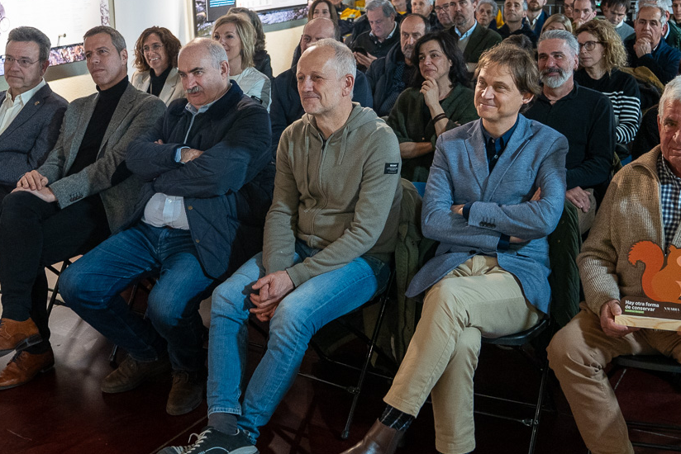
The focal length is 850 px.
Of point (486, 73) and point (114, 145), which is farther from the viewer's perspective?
point (114, 145)

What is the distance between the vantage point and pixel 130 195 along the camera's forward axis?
10.9 ft

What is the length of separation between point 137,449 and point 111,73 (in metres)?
1.58

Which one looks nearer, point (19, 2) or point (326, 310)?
point (326, 310)

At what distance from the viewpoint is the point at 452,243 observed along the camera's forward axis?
2680mm

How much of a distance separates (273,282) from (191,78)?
0.94 metres

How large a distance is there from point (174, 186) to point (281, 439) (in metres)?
0.95

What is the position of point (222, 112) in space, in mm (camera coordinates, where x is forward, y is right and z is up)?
(3182, -440, 428)

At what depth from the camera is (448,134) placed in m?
2.82

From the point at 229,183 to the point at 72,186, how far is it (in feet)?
2.30

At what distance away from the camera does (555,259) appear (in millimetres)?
2719

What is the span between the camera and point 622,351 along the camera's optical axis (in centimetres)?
240

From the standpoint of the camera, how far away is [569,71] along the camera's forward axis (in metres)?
3.38

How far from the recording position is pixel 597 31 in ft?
12.7

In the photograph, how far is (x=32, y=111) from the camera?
360 cm

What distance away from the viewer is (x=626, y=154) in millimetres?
3872

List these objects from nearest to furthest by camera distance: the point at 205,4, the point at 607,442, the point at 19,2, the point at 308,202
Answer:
the point at 607,442, the point at 308,202, the point at 19,2, the point at 205,4

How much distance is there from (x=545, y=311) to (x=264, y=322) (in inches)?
34.3

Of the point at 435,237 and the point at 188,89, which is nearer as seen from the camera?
the point at 435,237

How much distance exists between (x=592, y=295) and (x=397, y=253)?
66cm

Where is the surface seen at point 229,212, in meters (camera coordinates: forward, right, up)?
(3.10, -0.40, 0.05)

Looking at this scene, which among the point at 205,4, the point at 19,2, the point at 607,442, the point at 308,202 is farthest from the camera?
the point at 205,4

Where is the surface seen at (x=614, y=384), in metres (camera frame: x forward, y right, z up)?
(3.16, 1.01, -0.58)
